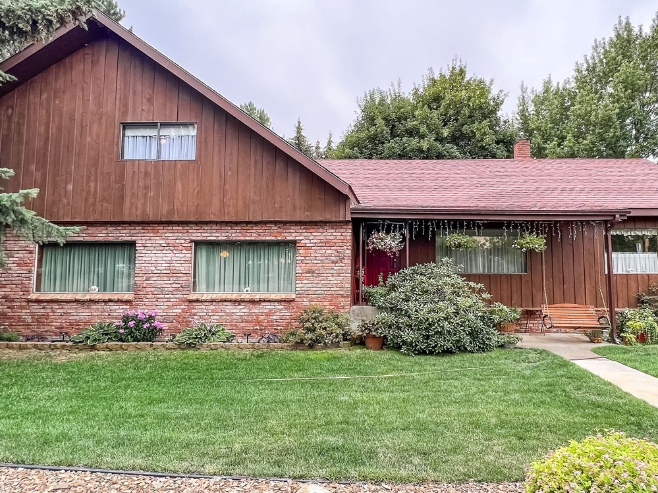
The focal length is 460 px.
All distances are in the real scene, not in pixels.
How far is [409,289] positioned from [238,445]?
5.27 m

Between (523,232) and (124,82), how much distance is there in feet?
30.1

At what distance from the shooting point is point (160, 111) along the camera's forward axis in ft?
31.3

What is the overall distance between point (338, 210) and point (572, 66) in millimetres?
21457

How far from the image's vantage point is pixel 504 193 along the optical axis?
10.9 metres

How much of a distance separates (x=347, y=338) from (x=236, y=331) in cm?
218

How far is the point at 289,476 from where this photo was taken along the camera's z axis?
3.26 meters

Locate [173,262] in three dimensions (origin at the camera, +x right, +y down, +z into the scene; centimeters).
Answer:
(-298, 31, 948)

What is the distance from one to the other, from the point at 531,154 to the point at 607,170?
1115 cm

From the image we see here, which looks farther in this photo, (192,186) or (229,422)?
(192,186)

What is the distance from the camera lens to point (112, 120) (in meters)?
9.69

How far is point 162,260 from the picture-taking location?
9.51m

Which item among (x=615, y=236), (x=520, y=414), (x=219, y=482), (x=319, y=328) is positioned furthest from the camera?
(x=615, y=236)

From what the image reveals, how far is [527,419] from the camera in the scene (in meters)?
4.26

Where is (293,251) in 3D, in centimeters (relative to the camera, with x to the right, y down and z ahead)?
(-66, 9, 933)

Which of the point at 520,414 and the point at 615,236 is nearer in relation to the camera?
the point at 520,414

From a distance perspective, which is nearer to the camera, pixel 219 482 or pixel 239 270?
pixel 219 482

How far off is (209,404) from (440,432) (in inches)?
99.2

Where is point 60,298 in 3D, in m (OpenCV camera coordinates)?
(-5.17, 1.00, 9.74)

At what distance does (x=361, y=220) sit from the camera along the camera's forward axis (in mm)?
9955

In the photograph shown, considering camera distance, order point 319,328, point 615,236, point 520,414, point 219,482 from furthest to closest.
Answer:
point 615,236 → point 319,328 → point 520,414 → point 219,482

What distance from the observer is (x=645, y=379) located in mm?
5760

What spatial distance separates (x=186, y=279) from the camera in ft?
31.0
